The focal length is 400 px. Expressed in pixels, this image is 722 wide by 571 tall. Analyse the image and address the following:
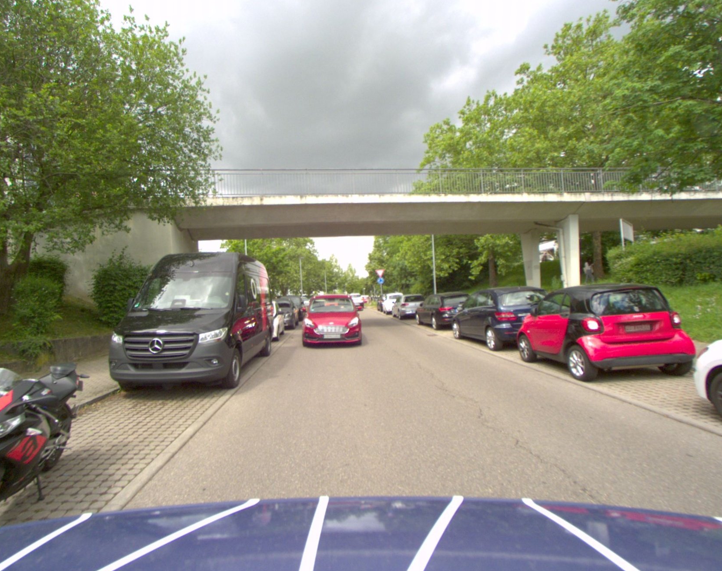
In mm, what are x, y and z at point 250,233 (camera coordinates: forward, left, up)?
(19825, 5767, 2664)

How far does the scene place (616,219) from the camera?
21308 millimetres

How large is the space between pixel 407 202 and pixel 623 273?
8364 millimetres

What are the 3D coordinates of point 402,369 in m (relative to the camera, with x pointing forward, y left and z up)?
(9.05, -0.89, -1.90)

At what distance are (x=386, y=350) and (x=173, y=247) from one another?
10.1 metres

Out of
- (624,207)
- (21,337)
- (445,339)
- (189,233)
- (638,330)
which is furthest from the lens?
(624,207)

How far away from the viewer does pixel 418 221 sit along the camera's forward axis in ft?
62.0

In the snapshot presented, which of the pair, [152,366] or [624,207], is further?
[624,207]

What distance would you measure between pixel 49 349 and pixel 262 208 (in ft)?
32.9

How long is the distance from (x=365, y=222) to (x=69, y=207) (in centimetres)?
1216

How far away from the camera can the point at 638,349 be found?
254 inches

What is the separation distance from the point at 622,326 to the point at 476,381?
8.09 ft

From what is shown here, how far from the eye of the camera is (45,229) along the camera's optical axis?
8851mm

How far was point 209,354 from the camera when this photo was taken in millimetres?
5845

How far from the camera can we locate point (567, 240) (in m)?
20.6

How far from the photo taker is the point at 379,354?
11.3 metres

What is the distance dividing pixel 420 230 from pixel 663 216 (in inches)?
469

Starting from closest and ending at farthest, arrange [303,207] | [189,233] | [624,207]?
1. [303,207]
2. [189,233]
3. [624,207]

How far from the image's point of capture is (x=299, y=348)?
41.7 feet

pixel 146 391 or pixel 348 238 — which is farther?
pixel 348 238

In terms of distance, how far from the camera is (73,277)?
584 inches

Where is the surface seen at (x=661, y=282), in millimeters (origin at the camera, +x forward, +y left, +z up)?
(13350, -9269, 73)
